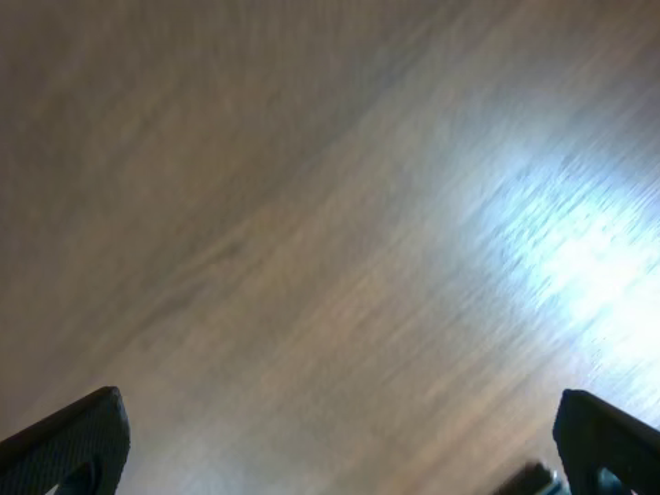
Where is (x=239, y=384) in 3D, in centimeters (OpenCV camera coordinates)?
(-6.4, 9.8, 32.2)

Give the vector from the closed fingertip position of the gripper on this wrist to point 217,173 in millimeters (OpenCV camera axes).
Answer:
(-71, -79, 180)

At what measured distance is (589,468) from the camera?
0.082m

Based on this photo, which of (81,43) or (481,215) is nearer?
(81,43)

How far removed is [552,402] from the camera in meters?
0.356

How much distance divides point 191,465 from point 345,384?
0.133m

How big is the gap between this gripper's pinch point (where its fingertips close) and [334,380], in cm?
24.3

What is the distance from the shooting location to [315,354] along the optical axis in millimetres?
321

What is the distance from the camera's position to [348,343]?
0.320m

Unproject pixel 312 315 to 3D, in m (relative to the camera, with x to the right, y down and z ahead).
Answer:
(-0.011, 0.047, 0.311)

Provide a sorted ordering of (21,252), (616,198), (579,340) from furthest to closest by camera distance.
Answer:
1. (579,340)
2. (616,198)
3. (21,252)

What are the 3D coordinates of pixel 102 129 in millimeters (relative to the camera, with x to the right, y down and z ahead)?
(-131, -68, 261)

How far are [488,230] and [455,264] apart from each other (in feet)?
0.107

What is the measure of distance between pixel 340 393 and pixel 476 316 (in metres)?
0.116

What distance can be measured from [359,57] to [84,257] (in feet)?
0.687

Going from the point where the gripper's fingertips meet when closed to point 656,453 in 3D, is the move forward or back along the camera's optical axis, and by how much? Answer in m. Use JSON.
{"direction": "back", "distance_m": 0.030}

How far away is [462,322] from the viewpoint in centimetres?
32.4

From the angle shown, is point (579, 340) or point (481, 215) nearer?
point (481, 215)

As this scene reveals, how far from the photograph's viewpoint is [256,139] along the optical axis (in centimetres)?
27.0

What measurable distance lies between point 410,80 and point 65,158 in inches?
8.24

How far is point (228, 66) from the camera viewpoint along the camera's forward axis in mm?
256

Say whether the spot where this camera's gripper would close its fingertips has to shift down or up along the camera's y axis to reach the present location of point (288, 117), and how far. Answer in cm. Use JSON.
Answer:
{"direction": "up", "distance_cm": 11.2}

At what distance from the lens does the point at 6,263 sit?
0.280 metres

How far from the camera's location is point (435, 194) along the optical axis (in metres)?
0.291

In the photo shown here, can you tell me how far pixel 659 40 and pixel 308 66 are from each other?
0.733 feet

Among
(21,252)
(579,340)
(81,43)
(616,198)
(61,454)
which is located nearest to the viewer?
(61,454)

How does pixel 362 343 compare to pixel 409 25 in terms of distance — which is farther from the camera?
pixel 362 343
